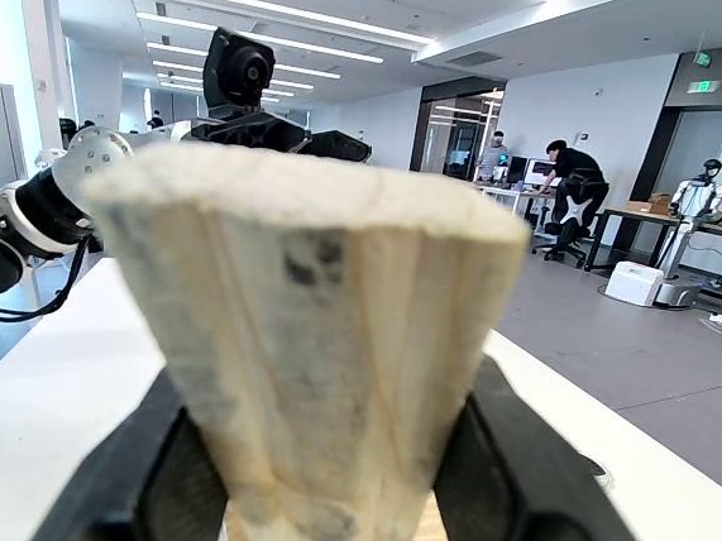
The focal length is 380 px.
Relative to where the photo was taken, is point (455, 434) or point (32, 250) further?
point (32, 250)

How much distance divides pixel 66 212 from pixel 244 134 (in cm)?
17.6

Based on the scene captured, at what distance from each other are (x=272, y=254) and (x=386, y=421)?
0.03m

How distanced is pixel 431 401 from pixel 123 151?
326mm

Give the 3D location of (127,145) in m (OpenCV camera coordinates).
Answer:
(-0.181, -0.096, 0.297)

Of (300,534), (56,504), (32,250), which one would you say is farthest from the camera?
(32,250)

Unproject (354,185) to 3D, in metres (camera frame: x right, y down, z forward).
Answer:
(-0.001, -0.013, 0.059)

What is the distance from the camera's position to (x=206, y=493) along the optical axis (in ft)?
0.20

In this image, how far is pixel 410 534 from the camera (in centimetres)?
7.7

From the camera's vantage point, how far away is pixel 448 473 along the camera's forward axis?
6.7cm

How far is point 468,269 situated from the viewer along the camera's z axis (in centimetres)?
5.5

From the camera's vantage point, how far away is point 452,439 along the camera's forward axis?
0.213 ft

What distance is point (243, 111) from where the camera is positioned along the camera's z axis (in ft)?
0.87

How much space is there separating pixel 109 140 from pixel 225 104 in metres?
0.10

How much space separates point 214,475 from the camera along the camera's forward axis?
64 millimetres

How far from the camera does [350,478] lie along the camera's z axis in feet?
0.21

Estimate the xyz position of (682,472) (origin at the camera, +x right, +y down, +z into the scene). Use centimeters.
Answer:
(30.2, 18.9, 35.9)

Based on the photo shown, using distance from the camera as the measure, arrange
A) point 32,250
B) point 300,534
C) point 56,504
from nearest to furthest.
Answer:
1. point 56,504
2. point 300,534
3. point 32,250

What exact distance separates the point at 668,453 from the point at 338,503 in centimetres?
46.4

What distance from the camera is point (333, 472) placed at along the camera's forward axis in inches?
2.50

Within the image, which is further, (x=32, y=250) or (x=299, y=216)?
(x=32, y=250)

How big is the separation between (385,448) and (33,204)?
0.37 meters
